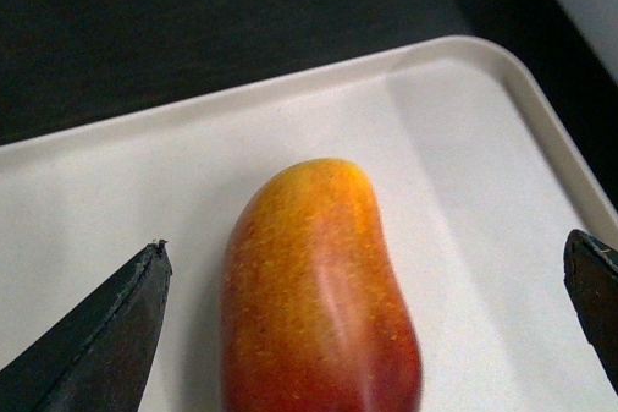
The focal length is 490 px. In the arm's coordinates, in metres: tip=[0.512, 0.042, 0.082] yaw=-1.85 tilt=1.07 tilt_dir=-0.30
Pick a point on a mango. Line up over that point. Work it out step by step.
Mango: pixel (318, 333)
Where the gripper would land: (347, 301)
Error right in the image ≈ -0.009 m
Error up in the image ≈ -0.009 m
Image right, in the arm's axes = (cos(yaw), sin(yaw)) = (cos(-1.85), sin(-1.85)) = (-0.276, -0.961)
Image up, in the arm's axes = (-sin(yaw), cos(yaw)) = (0.961, -0.276)
Move = error right × image right + error up × image up = -0.009 × (-0.276, -0.961) + (-0.009) × (0.961, -0.276) = (-0.006, 0.011) m
Target = tip + move = (0.512, 0.042) + (-0.006, 0.011) = (0.506, 0.053) m
Length of the move = √((-0.006)² + 0.011²) = 0.013 m
Lined up before moving (within 0.02 m)? 0.013 < 0.02, so yes
